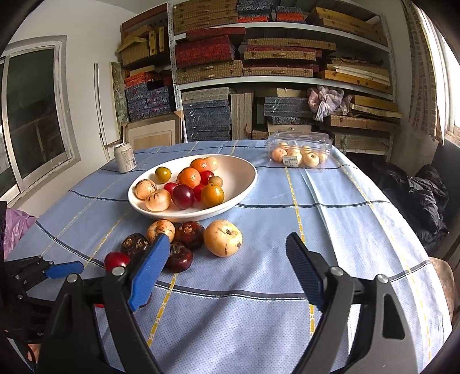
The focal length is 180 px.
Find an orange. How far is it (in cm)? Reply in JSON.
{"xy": [189, 177], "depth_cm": 32.4}
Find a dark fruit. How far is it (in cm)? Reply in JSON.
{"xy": [181, 256], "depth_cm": 19.1}
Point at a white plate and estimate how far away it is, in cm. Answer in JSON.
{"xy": [238, 174], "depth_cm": 37.8}
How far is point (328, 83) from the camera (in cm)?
98.9
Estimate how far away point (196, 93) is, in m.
1.273
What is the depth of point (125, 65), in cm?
119.7
